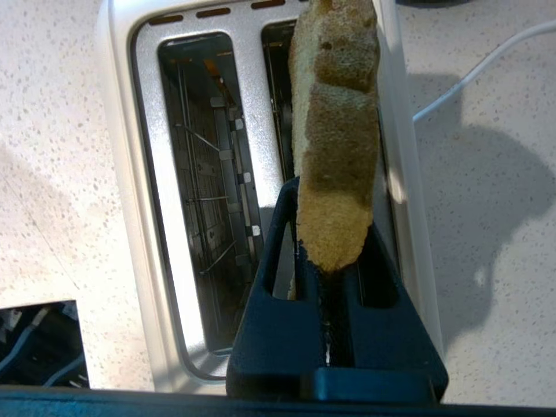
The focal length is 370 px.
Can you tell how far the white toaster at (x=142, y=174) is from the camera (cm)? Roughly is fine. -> 15
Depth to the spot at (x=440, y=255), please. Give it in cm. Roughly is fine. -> 32
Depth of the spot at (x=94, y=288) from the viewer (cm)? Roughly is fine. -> 31
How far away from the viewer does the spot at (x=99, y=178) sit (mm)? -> 305
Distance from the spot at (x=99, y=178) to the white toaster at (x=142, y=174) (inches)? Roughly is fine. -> 7
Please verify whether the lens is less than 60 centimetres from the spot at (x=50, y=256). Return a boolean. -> true
